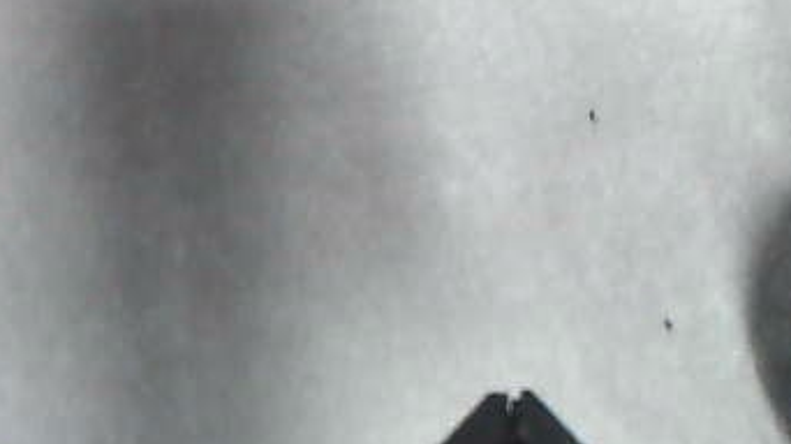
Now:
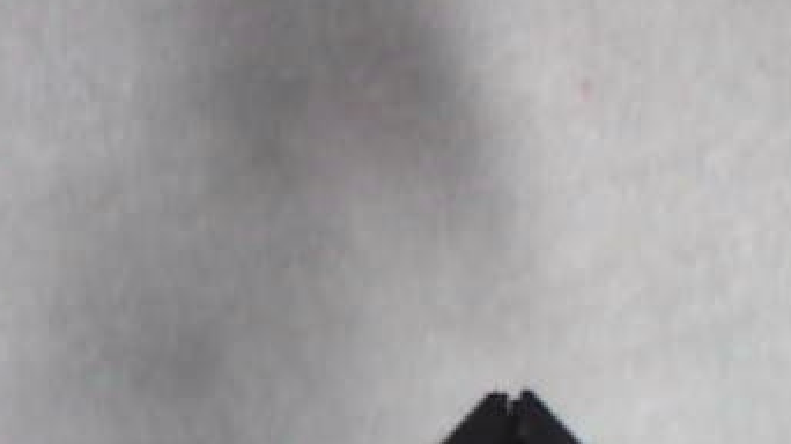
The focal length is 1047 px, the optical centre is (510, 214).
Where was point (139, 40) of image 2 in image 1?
[152, 389]
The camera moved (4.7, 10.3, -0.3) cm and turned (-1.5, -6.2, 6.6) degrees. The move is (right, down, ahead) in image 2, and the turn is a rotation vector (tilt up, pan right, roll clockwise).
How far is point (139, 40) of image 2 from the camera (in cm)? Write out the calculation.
Match in image 1: (152, 389)
Lens distortion: small
Corrected for the turn = (152, 389) rotated by (1.5, 6.2, -6.6) degrees = (295, 389)
Disparity in y = 389 − 40 = 349 px
Pixels from centre = 389 − 214 = 175 px
Depth = (focal length × move down − pixels from centre × move ahead) ÷ disparity = (1047 × 10.3 − 175 × (-0.3)) ÷ 349 = (10784.1 − (-52.5)) ÷ 349 = 10836.6 ÷ 349 = 31.1 cm
